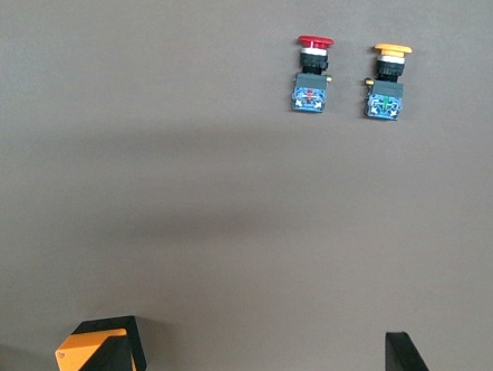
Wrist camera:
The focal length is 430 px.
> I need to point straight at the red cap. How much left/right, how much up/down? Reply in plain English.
3.8cm to the right and 17.2cm up, then it's aligned.
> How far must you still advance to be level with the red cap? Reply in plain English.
30.2cm along the approach axis.
